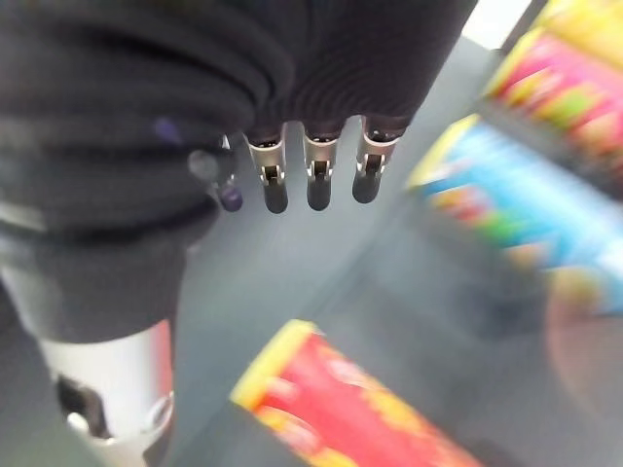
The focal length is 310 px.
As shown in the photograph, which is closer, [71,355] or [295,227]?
[71,355]

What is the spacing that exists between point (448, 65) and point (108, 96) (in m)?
0.796

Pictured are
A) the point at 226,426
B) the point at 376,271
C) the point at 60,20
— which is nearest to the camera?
the point at 60,20

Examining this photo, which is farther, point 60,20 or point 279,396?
point 279,396

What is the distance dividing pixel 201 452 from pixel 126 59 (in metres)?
0.394

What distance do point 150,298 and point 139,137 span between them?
0.036 metres

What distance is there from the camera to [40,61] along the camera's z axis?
0.040m

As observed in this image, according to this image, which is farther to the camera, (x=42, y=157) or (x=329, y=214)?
(x=329, y=214)

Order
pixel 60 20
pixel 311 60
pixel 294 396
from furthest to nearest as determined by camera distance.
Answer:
pixel 294 396 > pixel 311 60 > pixel 60 20

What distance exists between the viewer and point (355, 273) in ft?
1.436

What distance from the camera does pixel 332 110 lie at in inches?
2.99

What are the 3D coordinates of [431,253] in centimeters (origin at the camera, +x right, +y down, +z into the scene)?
(20.5, 0.7, 46.4)

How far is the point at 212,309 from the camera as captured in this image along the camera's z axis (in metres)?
0.398

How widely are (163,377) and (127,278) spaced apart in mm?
48

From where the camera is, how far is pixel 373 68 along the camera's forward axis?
0.063 m

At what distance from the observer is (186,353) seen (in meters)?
0.375

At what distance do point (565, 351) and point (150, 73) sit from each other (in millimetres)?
355

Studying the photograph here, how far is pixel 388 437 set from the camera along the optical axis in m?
0.208

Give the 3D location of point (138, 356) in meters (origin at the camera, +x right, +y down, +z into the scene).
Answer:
(-0.043, 0.029, 0.083)

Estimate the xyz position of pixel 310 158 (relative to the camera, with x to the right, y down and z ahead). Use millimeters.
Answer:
(7, -44, 147)

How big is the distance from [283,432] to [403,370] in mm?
228

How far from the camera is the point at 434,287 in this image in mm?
441

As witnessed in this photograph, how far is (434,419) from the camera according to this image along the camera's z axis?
364 millimetres
